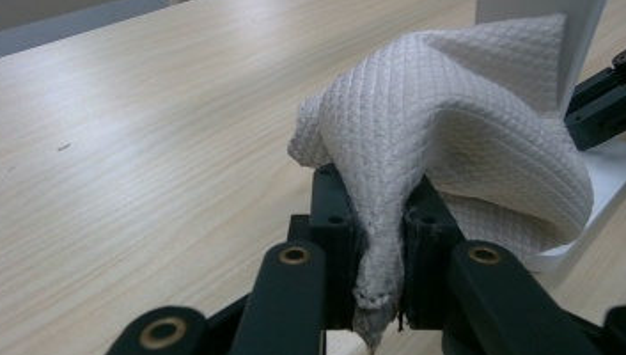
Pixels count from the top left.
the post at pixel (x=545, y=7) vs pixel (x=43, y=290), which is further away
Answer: pixel (x=43, y=290)
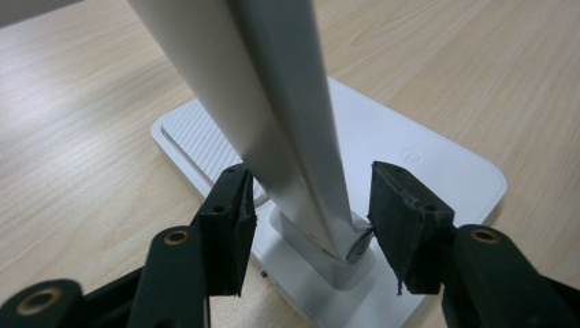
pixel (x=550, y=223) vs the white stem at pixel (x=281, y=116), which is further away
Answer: pixel (x=550, y=223)
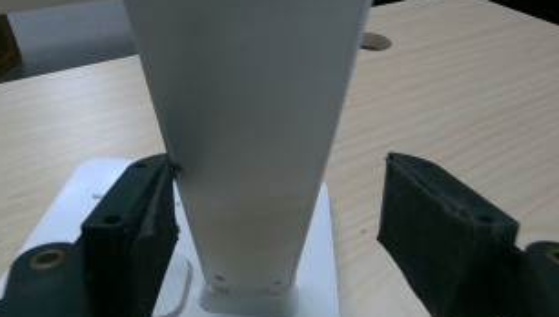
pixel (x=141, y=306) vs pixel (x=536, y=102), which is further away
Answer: pixel (x=536, y=102)
